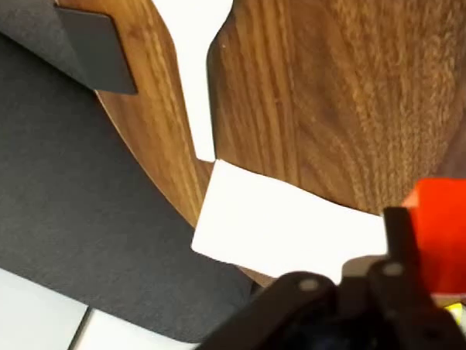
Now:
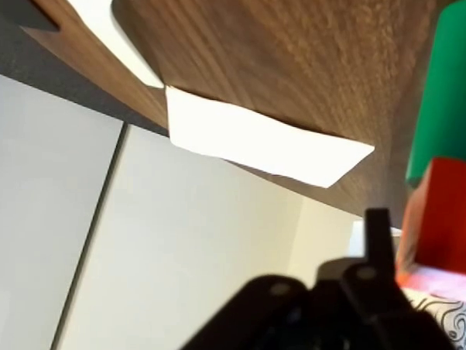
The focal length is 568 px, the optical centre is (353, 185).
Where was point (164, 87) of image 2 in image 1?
[214, 160]
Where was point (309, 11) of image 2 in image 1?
[384, 47]
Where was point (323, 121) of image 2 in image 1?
[362, 195]
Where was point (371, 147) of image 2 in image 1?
hidden
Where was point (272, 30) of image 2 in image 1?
[345, 73]
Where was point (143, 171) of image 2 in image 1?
out of view
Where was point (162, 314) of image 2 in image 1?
out of view
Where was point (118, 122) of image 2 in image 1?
[83, 304]
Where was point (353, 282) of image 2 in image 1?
on the gripper
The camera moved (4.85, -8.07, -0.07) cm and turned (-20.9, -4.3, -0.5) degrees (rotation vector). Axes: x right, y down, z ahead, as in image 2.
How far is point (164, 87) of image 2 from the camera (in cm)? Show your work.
Same point in image 1: (214, 160)
Lens distortion: small
With the camera's turn undone = (214, 160) rotated by (20.9, 4.3, 0.5) degrees = (250, -60)
Disparity in y = -60 - 87 = -147 px
Pixels from centre = -60 - 185 = -245 px
Depth = (focal length * move down - pixels from centre * move ahead) / disparity = (568 * (-8.07) - (-245) * (-0.07)) / (-147) = (-4583.76 - 17.15) / (-147) = -4600.91 / (-147) = 31.3 cm
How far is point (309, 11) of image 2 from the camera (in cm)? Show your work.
Same point in image 1: (384, 47)
Lens distortion: small
With the camera's turn undone = (384, 47) rotated by (20.9, 4.3, 0.5) degrees = (440, -208)
Disparity in y = -208 - 11 = -219 px
Pixels from centre = -208 - 185 = -393 px
Depth = (focal length * move down - pixels from centre * move ahead) / disparity = (568 * (-8.07) - (-393) * (-0.07)) / (-219) = (-4583.76 - 27.51) / (-219) = -4611.27 / (-219) = 21.1 cm
